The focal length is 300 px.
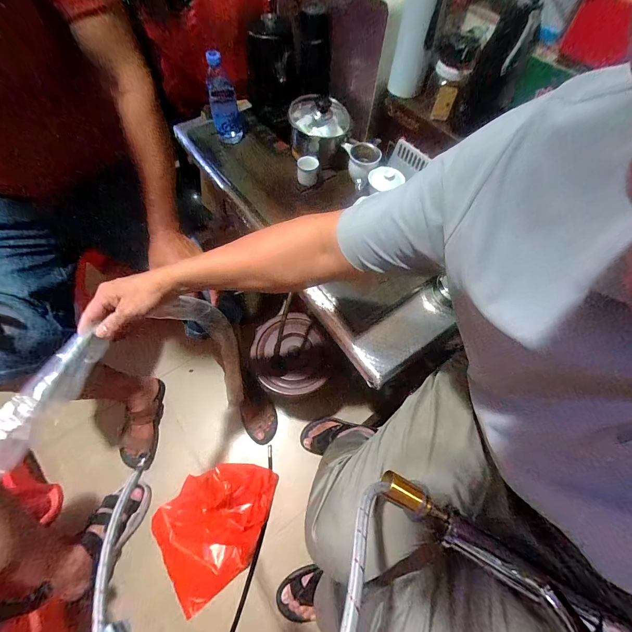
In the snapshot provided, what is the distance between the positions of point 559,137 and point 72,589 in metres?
1.13

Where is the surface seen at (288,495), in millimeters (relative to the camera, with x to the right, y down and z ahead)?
(-81, 534, 900)

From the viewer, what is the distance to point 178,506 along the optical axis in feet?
2.45

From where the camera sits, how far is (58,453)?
2.992ft

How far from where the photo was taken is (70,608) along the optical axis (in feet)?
2.25

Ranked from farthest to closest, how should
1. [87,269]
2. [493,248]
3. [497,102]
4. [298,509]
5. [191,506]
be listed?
[298,509]
[191,506]
[87,269]
[497,102]
[493,248]

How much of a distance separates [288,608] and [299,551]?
0.12 meters

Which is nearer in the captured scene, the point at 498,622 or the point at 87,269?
the point at 498,622

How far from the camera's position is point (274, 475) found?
2.940ft

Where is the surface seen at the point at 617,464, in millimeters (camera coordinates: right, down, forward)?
(204, 100, 205)

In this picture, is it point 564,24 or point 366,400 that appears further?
point 366,400

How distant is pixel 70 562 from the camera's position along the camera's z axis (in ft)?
2.23

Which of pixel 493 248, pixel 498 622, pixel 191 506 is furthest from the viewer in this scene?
pixel 191 506

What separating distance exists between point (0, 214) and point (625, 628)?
1.09 m

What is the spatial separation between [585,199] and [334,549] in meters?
0.47

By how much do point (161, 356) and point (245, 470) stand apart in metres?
0.49

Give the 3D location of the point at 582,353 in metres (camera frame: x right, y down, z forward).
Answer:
(0.172, 0.024, 0.195)

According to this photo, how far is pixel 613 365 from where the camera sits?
183 mm

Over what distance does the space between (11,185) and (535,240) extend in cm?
81.5

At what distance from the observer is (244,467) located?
0.84 metres

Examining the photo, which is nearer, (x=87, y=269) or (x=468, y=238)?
(x=468, y=238)

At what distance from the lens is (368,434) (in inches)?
30.98

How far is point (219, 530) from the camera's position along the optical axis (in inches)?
29.64
